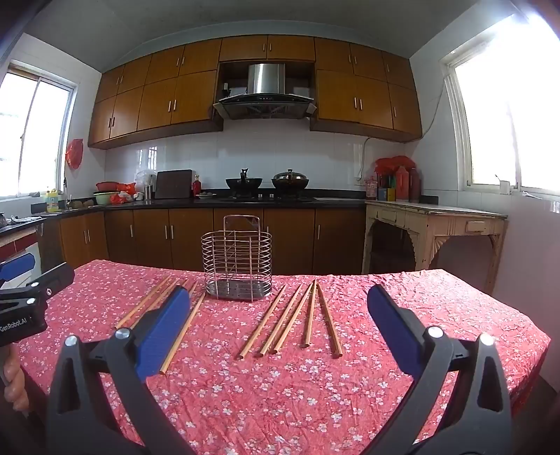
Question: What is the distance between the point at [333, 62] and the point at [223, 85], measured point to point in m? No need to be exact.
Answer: about 1.1 metres

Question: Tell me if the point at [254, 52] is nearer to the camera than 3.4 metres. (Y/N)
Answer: Y

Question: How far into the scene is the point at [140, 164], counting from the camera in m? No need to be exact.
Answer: about 2.0 metres

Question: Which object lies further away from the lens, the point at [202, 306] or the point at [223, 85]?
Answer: the point at [223, 85]

